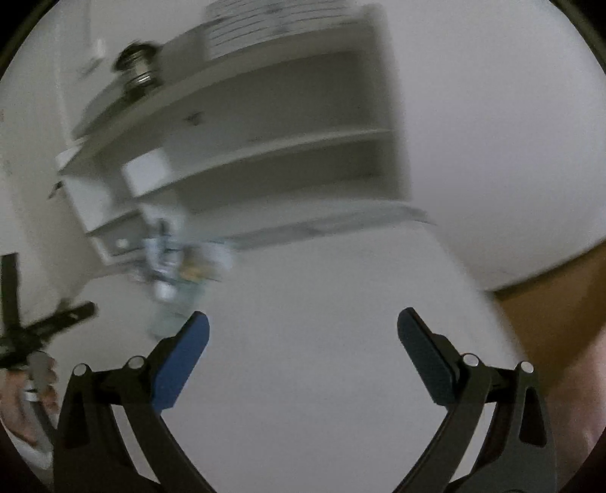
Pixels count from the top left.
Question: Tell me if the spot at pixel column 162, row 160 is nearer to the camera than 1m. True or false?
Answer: True

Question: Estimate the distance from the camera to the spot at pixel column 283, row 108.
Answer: The depth is 0.427m.

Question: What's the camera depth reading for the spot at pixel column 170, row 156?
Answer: 0.461m or so.

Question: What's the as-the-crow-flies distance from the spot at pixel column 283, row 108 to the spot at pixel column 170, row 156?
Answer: It comes to 0.293m.

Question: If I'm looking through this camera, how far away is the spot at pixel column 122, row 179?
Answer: Around 0.476m.

